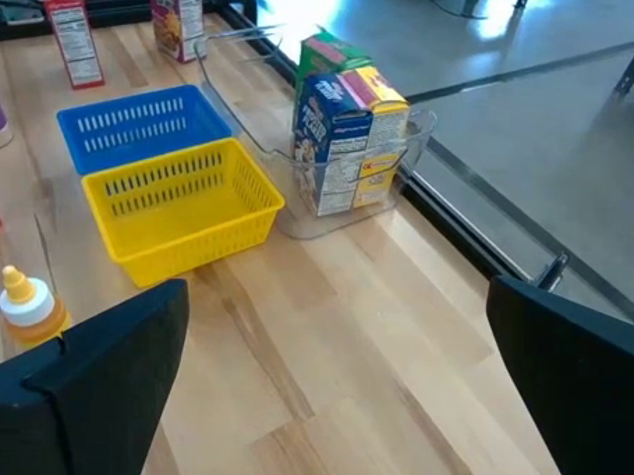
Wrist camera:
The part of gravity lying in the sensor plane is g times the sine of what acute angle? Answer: ~43°.
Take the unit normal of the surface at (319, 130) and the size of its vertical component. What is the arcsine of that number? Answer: ~4°.
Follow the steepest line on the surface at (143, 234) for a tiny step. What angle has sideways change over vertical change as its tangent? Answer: ~87°.
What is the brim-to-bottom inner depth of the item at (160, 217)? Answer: ~6 cm.
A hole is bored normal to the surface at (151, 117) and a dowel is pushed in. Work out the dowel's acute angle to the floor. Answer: ~10°.
